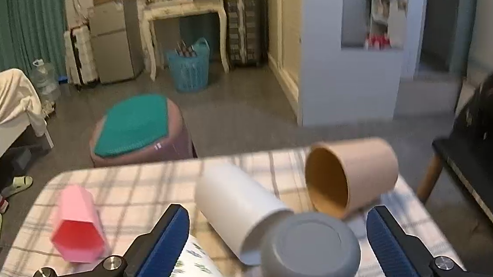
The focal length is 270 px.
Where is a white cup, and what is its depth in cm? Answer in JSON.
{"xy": [237, 205], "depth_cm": 24.2}
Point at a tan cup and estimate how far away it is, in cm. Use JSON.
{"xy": [348, 174], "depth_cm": 26.1}
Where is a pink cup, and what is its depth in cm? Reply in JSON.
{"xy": [77, 229], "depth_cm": 21.8}
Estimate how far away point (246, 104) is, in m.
1.809
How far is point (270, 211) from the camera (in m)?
0.232
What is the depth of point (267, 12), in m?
2.298
